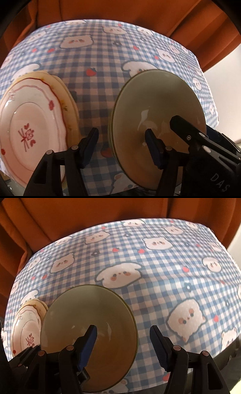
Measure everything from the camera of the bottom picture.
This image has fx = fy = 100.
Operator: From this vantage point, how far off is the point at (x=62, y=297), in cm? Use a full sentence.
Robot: From the lens, the point at (x=62, y=297) is about 12.4 centimetres away.
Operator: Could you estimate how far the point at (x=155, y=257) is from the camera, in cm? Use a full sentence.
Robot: Measured from the camera, the point at (x=155, y=257) is 27.4 centimetres away.
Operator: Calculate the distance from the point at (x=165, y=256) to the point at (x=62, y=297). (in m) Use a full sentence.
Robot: Going straight from the point at (x=165, y=256) to the point at (x=62, y=297) covers 0.287 metres.
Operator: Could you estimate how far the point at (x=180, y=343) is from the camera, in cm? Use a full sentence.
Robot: Relative to the camera, the point at (x=180, y=343) sits at a depth of 16.8 centimetres.
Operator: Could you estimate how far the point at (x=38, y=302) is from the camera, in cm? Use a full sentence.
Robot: The range from the camera to the point at (x=38, y=302) is 19.5 centimetres.
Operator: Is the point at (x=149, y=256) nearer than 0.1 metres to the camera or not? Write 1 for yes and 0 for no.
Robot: 0
